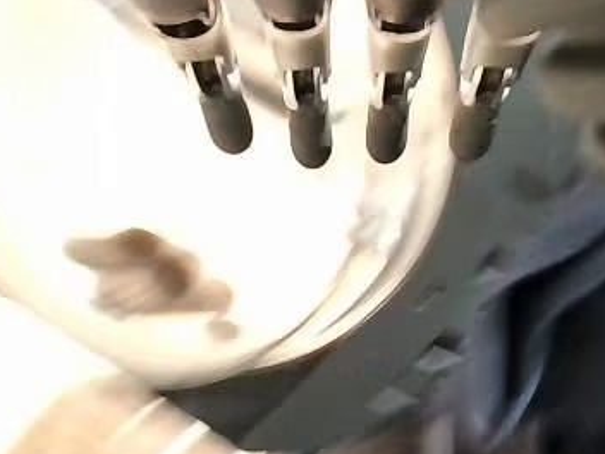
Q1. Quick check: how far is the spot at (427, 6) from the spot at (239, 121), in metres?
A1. Roughly 0.061 m

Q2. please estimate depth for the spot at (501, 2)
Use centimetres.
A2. Roughly 6.8 cm

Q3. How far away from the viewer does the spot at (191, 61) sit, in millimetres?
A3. Roughly 131 mm

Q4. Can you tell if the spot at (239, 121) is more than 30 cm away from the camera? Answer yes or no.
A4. No

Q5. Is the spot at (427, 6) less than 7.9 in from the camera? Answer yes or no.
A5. Yes

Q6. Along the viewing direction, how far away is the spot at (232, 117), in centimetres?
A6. Roughly 15.9 cm

